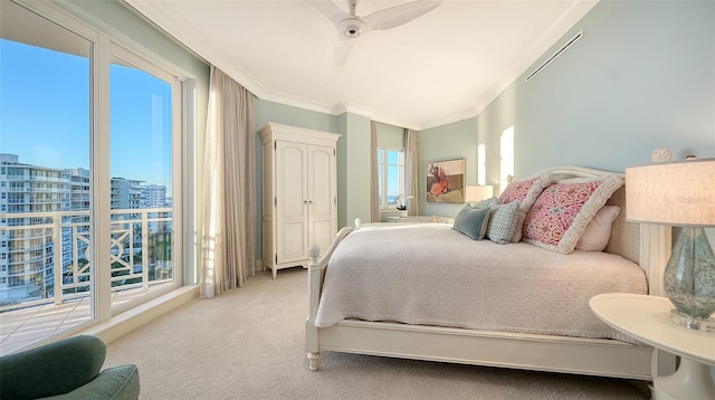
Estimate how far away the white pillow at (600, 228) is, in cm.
166.0
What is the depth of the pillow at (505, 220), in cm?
187.5
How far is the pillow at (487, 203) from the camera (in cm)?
235.9
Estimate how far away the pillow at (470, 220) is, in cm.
202.7
